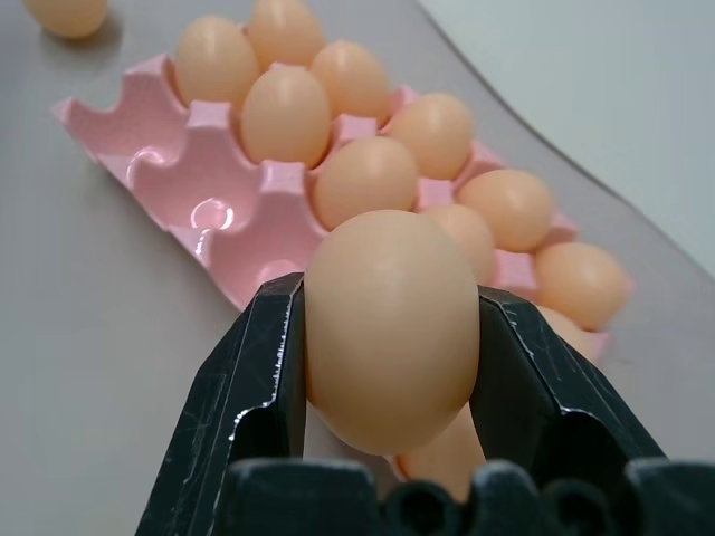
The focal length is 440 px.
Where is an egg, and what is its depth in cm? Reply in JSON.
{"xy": [391, 328], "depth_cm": 7.9}
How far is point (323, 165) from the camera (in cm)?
18.6
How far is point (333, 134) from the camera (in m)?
0.198
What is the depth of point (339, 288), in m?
0.084
